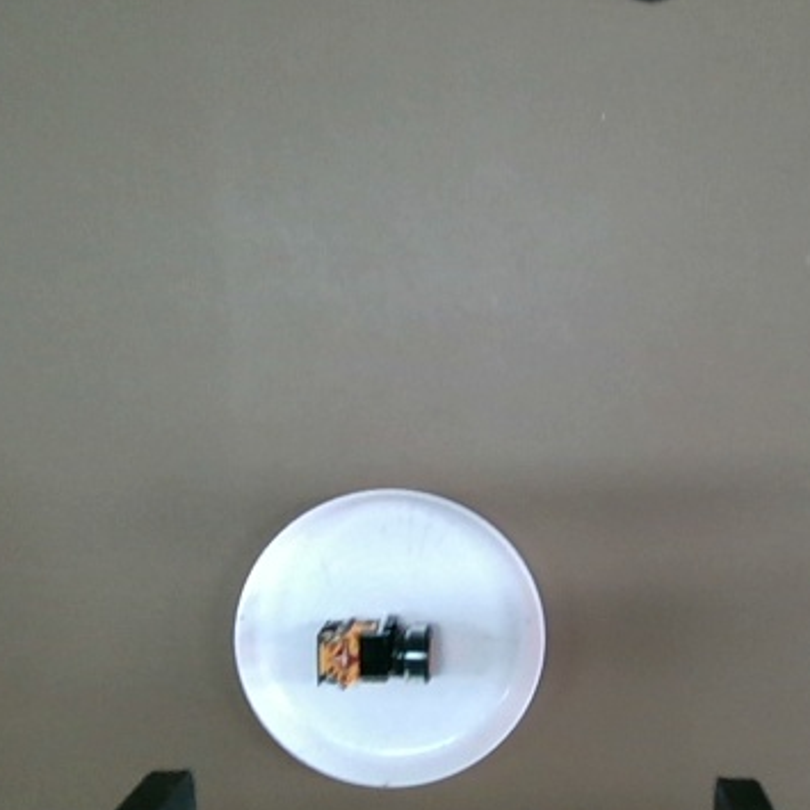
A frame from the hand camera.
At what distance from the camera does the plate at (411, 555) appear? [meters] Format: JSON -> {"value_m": 0.541}
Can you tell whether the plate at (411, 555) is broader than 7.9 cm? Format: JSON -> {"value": true}
